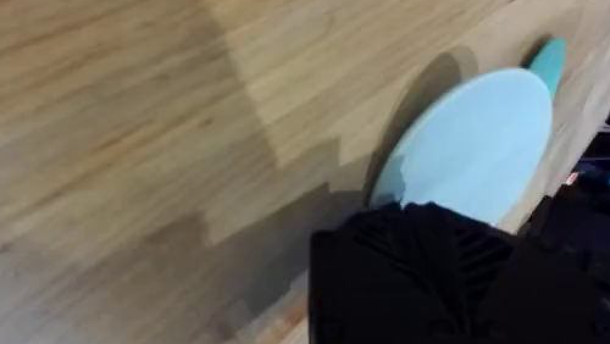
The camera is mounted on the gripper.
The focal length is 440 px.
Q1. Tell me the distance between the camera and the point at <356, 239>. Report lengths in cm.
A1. Estimated at 16.3 centimetres.

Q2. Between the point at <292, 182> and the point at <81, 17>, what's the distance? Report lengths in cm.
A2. roughly 8.5 centimetres

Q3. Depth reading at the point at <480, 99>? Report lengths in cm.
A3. 18.8 centimetres from the camera.

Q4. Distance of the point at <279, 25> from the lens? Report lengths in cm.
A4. Roughly 11.7 centimetres from the viewpoint.

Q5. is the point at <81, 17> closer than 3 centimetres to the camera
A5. No

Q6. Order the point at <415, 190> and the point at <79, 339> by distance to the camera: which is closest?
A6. The point at <79, 339> is nearer.

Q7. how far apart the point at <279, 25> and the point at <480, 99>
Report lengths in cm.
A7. That's roughly 10.7 centimetres.

